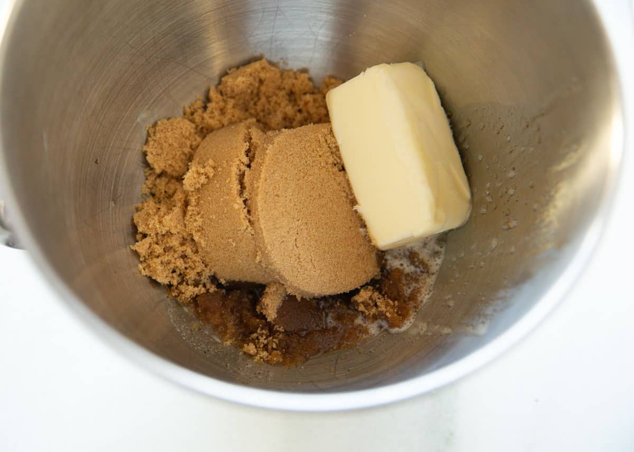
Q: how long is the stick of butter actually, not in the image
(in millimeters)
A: around 77 mm
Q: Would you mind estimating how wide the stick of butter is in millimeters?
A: around 48 mm
